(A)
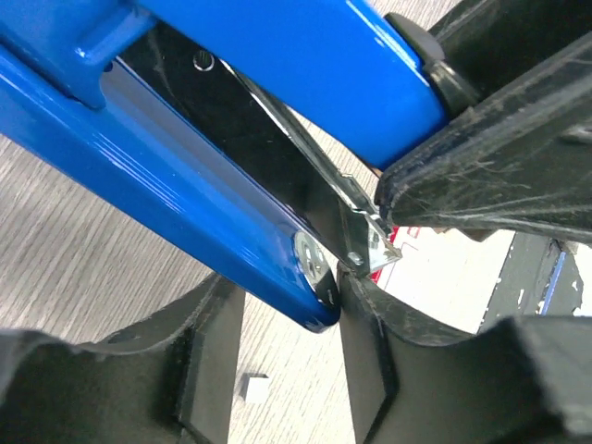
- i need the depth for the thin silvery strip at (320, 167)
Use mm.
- 93 millimeters.
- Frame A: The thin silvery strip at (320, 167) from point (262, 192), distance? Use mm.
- 16 millimeters.
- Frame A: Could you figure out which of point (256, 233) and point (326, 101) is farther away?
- Point (256, 233).
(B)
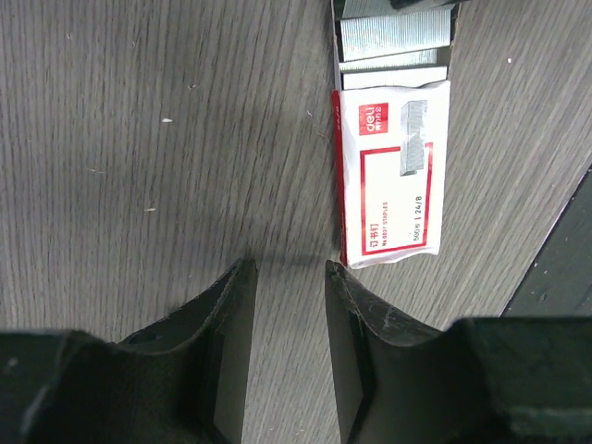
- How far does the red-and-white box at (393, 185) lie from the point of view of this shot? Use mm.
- 132 millimeters.
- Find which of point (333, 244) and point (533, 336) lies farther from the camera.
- Point (333, 244).
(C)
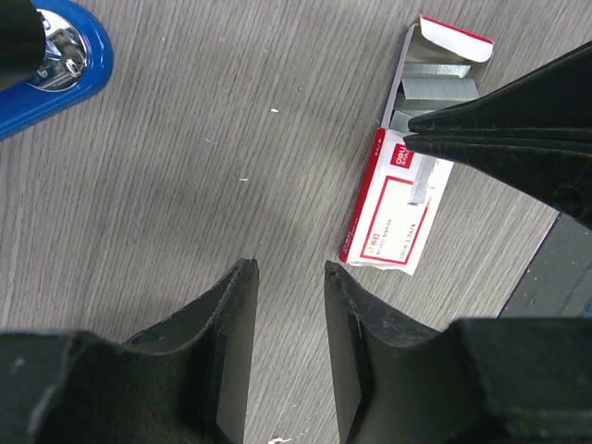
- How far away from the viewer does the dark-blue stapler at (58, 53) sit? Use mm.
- 136 millimeters.
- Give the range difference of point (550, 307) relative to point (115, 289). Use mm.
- 49 millimeters.
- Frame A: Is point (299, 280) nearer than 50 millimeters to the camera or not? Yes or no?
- No.
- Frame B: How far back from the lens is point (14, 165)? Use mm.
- 125 millimeters.
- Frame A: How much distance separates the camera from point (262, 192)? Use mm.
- 96 millimeters.
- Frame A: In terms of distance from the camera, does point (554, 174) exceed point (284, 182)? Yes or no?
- No.
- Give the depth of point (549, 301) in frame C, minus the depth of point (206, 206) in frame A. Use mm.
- 146 millimeters.
